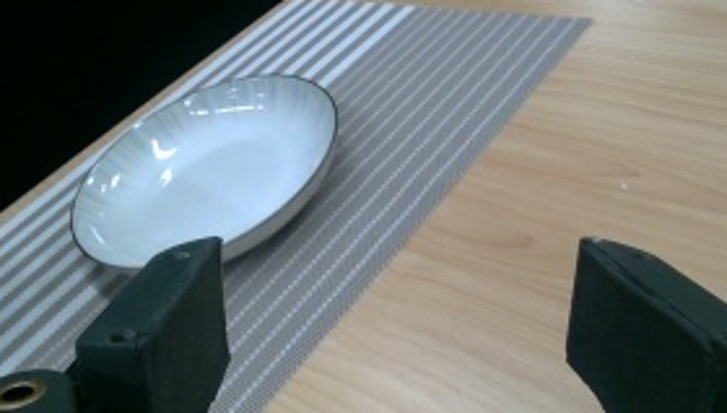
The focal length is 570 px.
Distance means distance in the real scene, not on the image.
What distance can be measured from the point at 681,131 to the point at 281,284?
0.224m

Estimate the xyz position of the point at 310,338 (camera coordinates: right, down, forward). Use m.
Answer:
(-0.026, 0.064, 0.268)

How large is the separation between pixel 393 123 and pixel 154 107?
0.238m

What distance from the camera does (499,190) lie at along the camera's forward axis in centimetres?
30.4

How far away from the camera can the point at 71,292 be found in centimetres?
34.3

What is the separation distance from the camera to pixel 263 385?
25.5 centimetres

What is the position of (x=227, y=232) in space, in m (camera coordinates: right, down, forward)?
(-0.082, 0.016, 0.336)

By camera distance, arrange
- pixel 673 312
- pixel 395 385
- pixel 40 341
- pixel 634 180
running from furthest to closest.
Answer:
pixel 40 341, pixel 634 180, pixel 395 385, pixel 673 312

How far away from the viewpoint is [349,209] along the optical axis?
0.327m

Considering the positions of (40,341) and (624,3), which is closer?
(40,341)

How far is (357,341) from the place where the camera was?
26.0 cm

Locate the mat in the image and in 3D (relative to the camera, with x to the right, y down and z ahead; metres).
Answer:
(427, 97), at (0.042, -0.073, 0.385)

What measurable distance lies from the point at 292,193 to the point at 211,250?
0.247 metres

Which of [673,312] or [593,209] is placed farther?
[593,209]

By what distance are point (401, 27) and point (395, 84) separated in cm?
8.4

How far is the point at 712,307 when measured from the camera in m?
0.076

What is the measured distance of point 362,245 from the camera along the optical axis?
11.90 inches

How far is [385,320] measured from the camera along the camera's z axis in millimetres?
263
